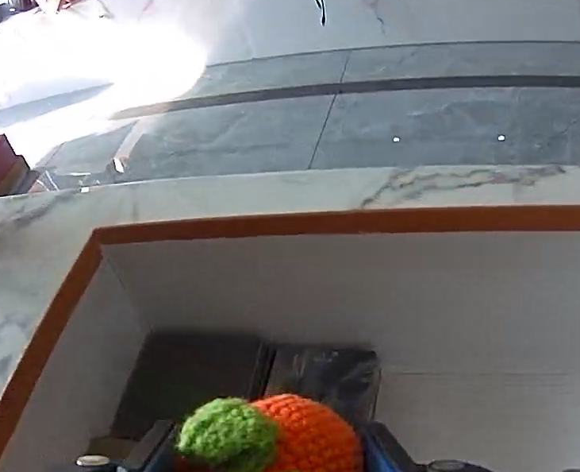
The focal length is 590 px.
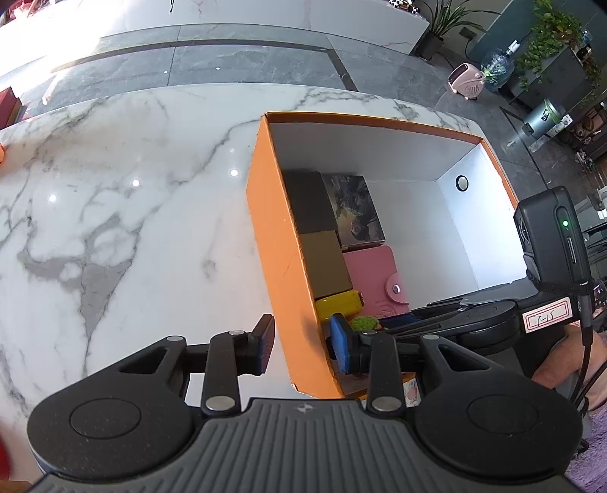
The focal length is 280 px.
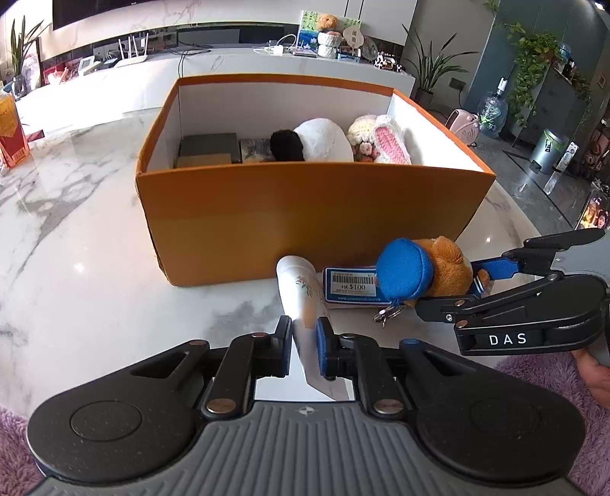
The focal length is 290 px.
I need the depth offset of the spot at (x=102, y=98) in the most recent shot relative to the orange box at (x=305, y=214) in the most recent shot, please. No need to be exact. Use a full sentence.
Depth-wise, the spot at (x=102, y=98) in the most recent shot exceeds the orange box at (x=305, y=214) in the most recent shot by 97 cm.
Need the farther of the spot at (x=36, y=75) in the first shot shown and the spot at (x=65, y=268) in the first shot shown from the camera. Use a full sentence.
Of the two, the spot at (x=36, y=75) in the first shot shown and the spot at (x=65, y=268) in the first shot shown, the farther is the spot at (x=36, y=75) in the first shot shown.
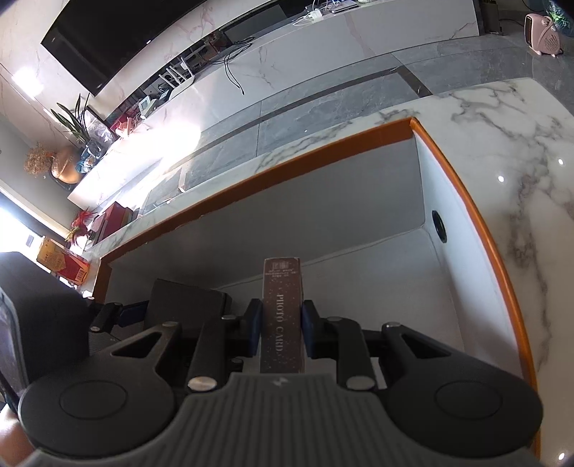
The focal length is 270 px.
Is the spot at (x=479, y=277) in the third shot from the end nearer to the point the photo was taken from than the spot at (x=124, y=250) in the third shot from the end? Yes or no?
no
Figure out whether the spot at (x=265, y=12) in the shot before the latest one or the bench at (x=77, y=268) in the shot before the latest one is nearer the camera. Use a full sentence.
In the comparison between the bench at (x=77, y=268) in the shot before the latest one and the spot at (x=265, y=12) in the shot before the latest one, the closer to the camera is the bench at (x=77, y=268) in the shot before the latest one.
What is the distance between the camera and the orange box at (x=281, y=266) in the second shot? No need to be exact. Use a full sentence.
The distance from the camera to the orange box at (x=281, y=266) in the second shot is 21 cm.
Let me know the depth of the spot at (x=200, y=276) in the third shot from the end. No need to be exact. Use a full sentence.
From where the picture was taken, the spot at (x=200, y=276) in the third shot from the end is about 26 cm away.
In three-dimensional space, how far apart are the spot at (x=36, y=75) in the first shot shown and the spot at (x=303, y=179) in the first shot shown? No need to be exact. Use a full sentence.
The vector from the spot at (x=36, y=75) in the first shot shown to the spot at (x=303, y=179) in the first shot shown has a length of 175 cm.
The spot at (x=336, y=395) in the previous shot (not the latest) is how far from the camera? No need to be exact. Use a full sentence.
The distance from the camera to the spot at (x=336, y=395) in the previous shot (not the latest) is 13 cm.
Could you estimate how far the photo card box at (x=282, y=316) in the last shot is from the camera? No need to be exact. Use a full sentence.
The photo card box at (x=282, y=316) in the last shot appears at a camera distance of 12 cm.
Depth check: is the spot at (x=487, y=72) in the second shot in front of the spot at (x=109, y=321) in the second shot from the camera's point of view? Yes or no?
no
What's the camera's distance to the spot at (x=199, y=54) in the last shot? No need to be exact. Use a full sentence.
The depth at the spot at (x=199, y=54) in the last shot is 130 cm.
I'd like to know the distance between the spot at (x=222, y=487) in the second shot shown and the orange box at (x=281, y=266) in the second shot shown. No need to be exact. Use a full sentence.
The segment joining the spot at (x=222, y=487) in the second shot shown and the orange box at (x=281, y=266) in the second shot shown has a length of 18 cm.
